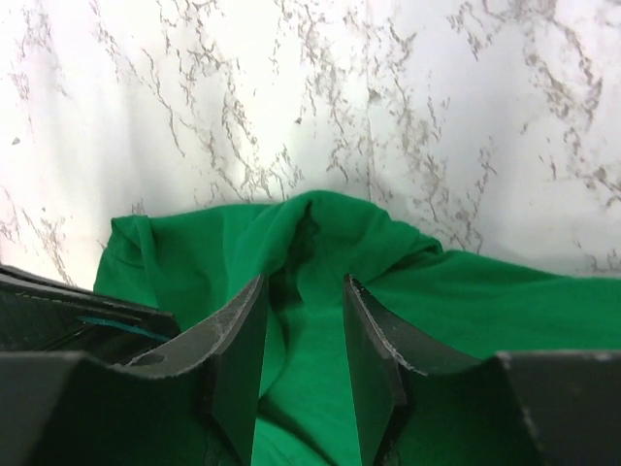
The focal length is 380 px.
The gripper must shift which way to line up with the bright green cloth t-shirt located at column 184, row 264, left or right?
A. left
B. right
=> A
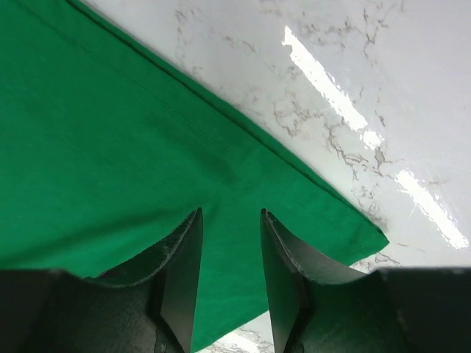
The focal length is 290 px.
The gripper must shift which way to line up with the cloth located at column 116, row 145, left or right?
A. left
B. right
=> A
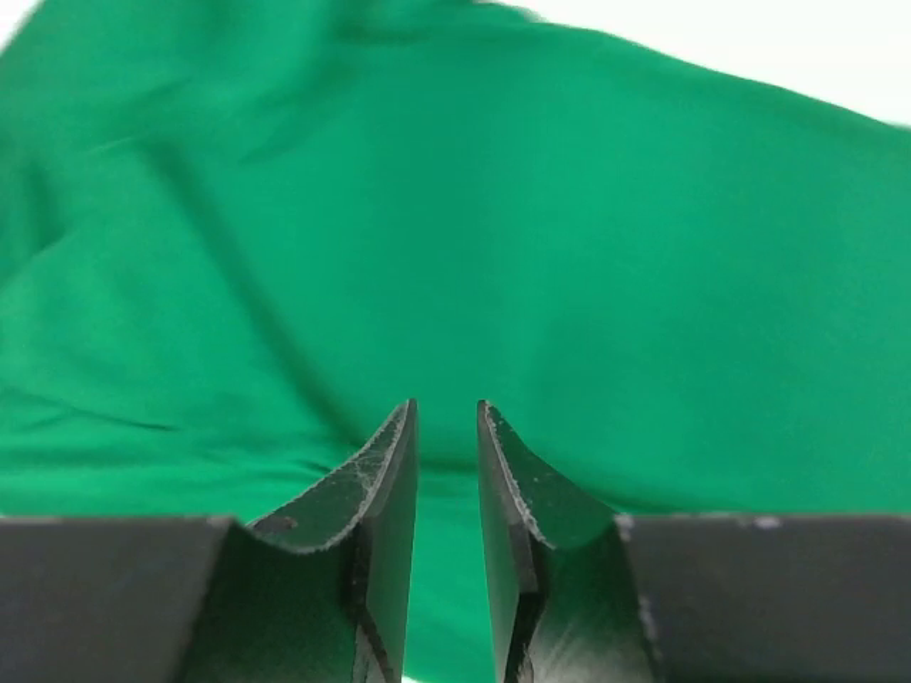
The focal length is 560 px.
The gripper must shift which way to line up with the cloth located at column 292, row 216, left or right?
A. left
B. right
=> A
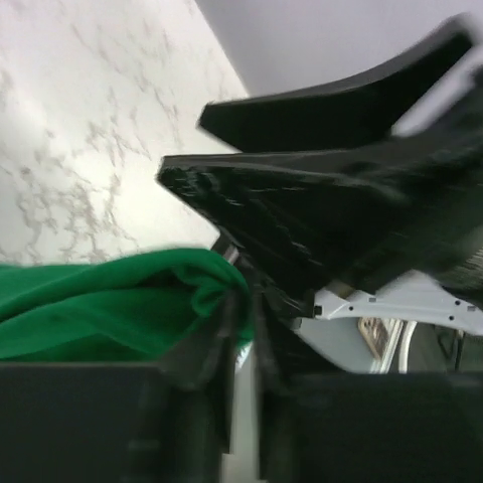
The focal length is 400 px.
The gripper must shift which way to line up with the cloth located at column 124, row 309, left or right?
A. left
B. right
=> A
